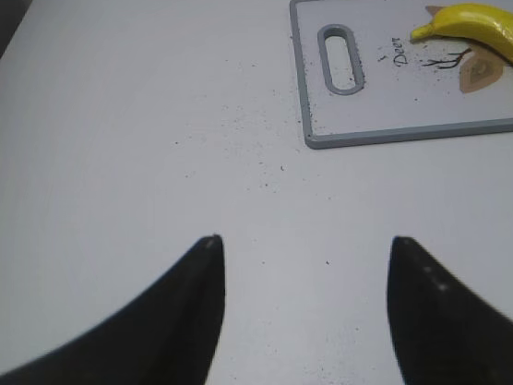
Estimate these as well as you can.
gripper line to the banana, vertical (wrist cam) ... Up 27 millimetres.
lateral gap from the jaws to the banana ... Right 193 millimetres.
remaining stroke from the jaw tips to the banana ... 371 millimetres.
